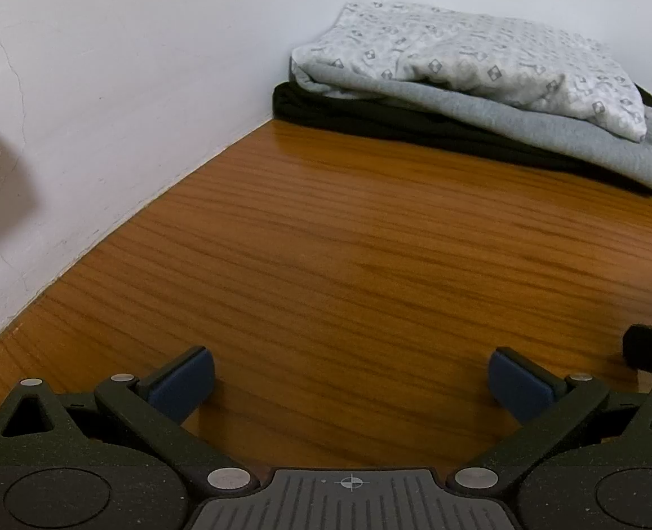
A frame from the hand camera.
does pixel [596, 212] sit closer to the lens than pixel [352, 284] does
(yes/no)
No.
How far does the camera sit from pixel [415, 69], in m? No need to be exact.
0.29 metres.
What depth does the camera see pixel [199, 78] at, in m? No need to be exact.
0.25 metres.
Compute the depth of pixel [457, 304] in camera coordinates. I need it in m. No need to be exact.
0.17 metres.
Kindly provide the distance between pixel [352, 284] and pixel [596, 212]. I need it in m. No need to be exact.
0.17 metres.
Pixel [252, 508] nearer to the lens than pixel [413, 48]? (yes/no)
Yes.
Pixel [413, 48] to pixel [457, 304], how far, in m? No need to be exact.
0.23 metres.
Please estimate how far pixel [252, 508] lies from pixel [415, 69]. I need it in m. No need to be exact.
0.31 metres.
